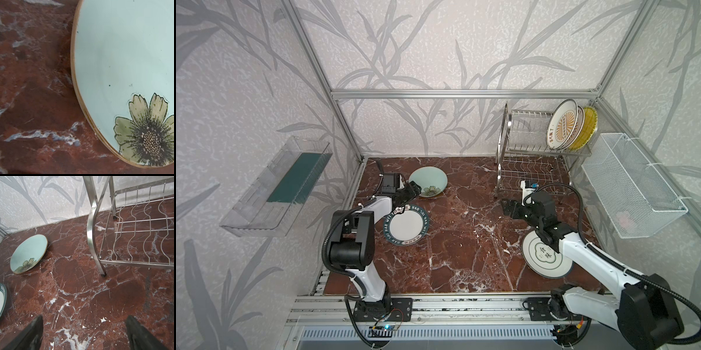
depth at the surface at column 119, row 161 ... 16.8 centimetres
the surface at column 49, row 8 distance from viewpoint ... 15.6 centimetres
range the pale green flower plate seen at column 141, row 54 to the surface at column 148, row 98 ... 4.6 centimetres
less depth (the surface at column 148, row 98 vs the surface at column 54, row 107) ... the surface at column 54, row 107
farther from lens, the surface at column 105, row 94 or the pale green flower plate seen at column 141, row 54 ... the pale green flower plate seen at column 141, row 54
